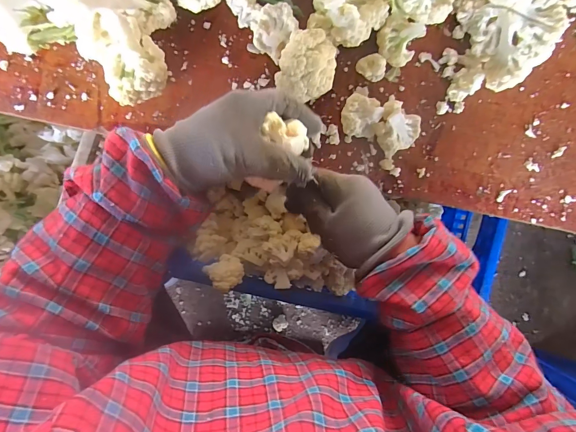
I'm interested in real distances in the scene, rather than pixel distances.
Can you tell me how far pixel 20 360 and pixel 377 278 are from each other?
0.244 m

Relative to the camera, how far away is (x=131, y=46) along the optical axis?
0.343 metres

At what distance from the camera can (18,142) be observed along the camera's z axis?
0.609 m

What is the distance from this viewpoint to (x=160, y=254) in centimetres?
28.2

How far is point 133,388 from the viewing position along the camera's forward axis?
201 mm

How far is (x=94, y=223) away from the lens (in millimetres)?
242

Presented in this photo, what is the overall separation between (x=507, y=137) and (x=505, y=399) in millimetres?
317

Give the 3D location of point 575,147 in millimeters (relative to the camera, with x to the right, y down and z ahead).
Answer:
(365, -87, 430)

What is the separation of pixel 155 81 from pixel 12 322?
10.24 inches

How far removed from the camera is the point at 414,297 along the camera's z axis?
259 mm

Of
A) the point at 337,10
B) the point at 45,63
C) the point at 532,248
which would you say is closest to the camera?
the point at 337,10

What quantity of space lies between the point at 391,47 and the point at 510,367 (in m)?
0.341

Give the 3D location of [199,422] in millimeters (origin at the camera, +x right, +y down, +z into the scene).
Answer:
(-58, 135, 221)

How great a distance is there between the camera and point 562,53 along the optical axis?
423 millimetres

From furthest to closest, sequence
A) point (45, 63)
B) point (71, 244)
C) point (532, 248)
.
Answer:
point (532, 248) → point (45, 63) → point (71, 244)

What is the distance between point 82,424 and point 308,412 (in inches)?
5.00

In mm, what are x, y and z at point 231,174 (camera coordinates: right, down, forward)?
(-42, -32, 254)

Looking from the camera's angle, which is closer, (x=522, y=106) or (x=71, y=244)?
(x=71, y=244)

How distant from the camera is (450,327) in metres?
0.264

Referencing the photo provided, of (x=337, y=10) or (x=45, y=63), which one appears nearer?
(x=337, y=10)

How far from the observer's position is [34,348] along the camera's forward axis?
0.213 m

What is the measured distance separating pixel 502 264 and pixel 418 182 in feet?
1.945

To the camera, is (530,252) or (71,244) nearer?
(71,244)
